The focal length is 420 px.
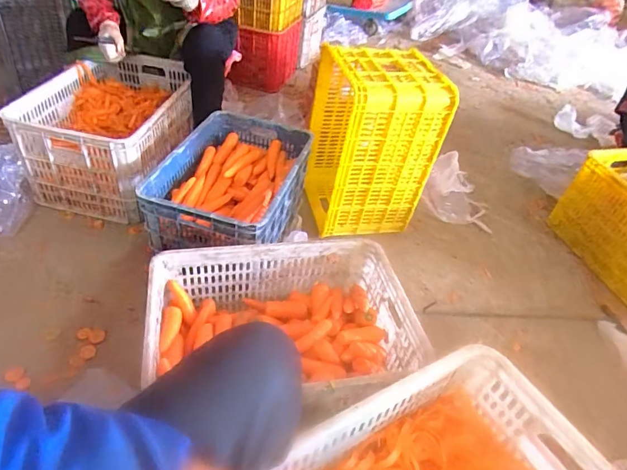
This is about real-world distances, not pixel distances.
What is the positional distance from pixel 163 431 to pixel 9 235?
1.170m

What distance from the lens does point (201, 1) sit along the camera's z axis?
1.403m

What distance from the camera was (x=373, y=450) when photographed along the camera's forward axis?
74.0 centimetres

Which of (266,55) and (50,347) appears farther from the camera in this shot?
(266,55)

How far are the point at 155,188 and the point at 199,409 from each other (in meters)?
0.828

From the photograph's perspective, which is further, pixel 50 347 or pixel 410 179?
pixel 410 179

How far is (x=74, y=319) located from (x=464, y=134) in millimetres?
1682

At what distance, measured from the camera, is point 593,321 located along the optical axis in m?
1.340

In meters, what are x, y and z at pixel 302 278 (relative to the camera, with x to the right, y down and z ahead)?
(-0.031, 0.110, 1.048)

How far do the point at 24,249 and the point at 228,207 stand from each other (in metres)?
0.662

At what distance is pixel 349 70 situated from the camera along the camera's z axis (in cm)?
117.7

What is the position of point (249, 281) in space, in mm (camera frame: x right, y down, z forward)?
(-157, 113, 1007)

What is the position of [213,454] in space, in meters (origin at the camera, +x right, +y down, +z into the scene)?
(-0.102, 0.222, 0.415)

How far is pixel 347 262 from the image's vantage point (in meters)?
1.043

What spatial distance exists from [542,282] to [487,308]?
0.265m

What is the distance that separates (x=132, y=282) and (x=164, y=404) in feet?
2.716

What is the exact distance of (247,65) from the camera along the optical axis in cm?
214.7

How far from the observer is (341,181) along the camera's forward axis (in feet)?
4.132

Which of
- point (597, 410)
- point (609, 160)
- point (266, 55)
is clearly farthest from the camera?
point (266, 55)

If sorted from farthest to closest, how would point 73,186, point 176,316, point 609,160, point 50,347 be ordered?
point 609,160, point 73,186, point 50,347, point 176,316

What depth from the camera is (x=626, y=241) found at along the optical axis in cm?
139.6

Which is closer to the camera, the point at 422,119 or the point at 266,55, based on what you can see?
the point at 422,119

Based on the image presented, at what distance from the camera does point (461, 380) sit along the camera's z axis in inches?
33.51
